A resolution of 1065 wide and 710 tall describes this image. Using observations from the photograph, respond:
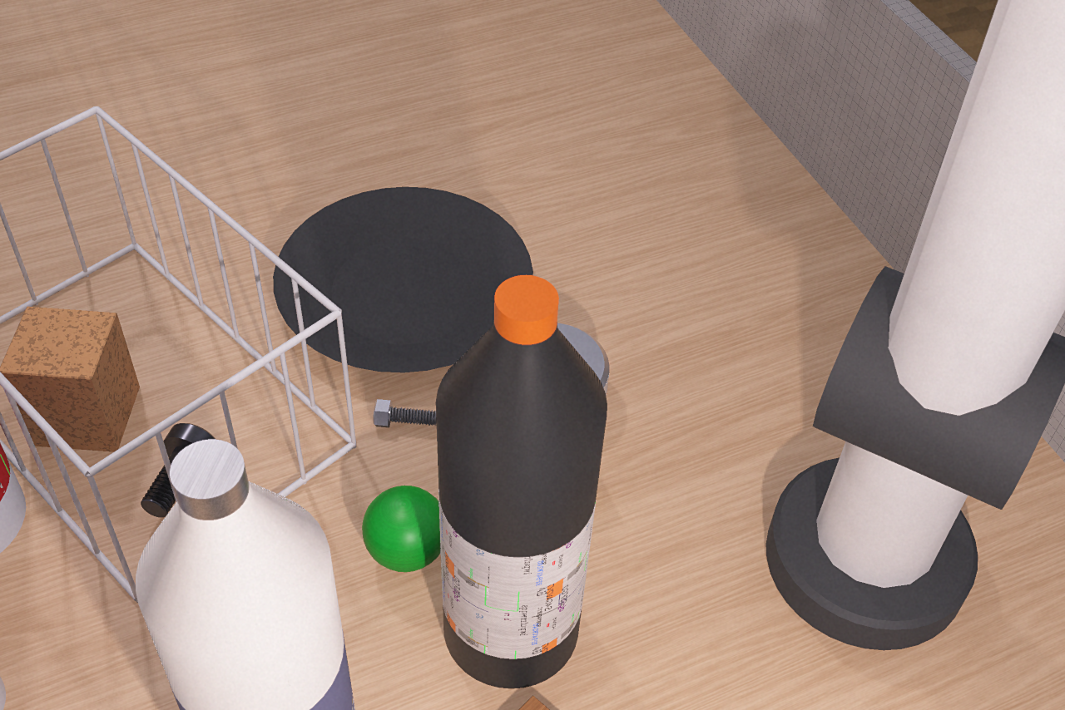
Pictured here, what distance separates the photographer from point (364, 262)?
1.034 m

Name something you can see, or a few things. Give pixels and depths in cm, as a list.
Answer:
- ball [403, 529]: 81.2 cm
- bottle [241, 594]: 54.5 cm

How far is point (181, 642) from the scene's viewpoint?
0.555 metres

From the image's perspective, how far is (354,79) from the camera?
1.196 m

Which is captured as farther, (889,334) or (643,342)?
(643,342)

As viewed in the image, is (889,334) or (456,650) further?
(456,650)

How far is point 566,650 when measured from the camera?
79.6 centimetres

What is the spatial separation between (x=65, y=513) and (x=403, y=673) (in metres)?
0.261

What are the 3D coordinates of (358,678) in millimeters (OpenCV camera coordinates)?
(-110, 204, 800)

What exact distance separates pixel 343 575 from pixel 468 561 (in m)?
0.176

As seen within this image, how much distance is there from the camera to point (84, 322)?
34.49 inches

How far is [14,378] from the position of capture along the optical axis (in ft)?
2.786

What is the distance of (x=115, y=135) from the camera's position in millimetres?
1132

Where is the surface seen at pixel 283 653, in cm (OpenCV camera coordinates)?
(-11.1, 13.4, 57.0)

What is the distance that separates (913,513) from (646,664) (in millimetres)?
195

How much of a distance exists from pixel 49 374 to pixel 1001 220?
1.983 feet

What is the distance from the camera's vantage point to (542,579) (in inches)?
27.70

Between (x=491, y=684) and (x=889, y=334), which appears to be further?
(x=491, y=684)
